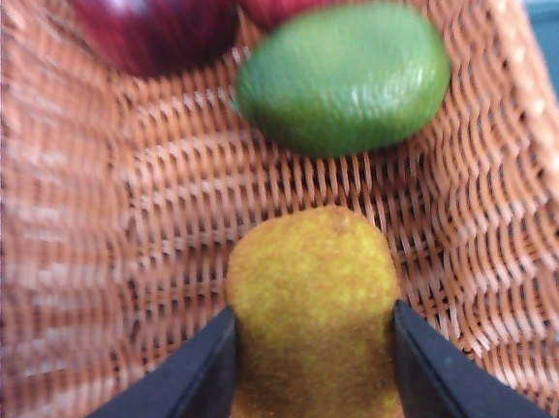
The depth of the orange-brown fruit at <315, 315> is 109 millimetres.
Measured along its longest side, the green fruit at <344, 74> is about 84 millimetres.
The real width of the green fruit at <344, 74> is roughly 55 millimetres.
Judging by eye, the dark purple fruit at <156, 16> is 162 millimetres from the camera.
Measured from the camera, the green fruit at <344, 74> is 153 millimetres away.
